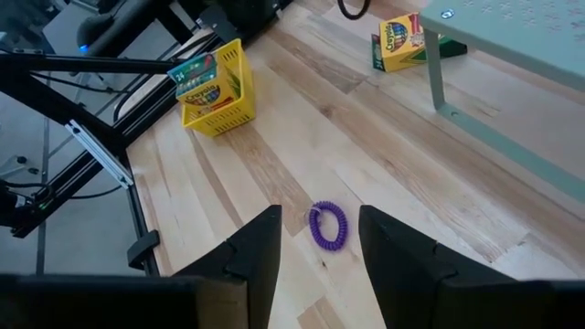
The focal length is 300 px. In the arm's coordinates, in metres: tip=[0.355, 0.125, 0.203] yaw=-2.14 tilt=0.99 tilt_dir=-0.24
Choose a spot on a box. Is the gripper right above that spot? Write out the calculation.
Box: pixel (398, 53)
Spot straight below the gripper: (407, 296)
Offset right in the picture ≈ 0.048 m (as if seen from straight overhead; perspective puts the point's pixel left of the landing spot)
Offset up in the picture ≈ 0.281 m
Picture right, in the arm's axes = (cos(yaw), sin(yaw)) = (cos(-2.14), sin(-2.14)) = (-0.539, -0.842)
Picture up, in the arm's axes = (-sin(yaw), cos(yaw)) = (0.842, -0.539)
Move = offset right · picture right + offset up · picture up = 0.048 · (-0.539, -0.842) + 0.281 · (0.842, -0.539) = (0.211, -0.192) m
Goal = tip + move = (0.355, 0.125) + (0.211, -0.192) = (0.566, -0.067) m
Distance to move = √(0.211² + (-0.192)²) = 0.285 m
Lined up (within 0.02 m)? 0.285 ≥ 0.02, so no
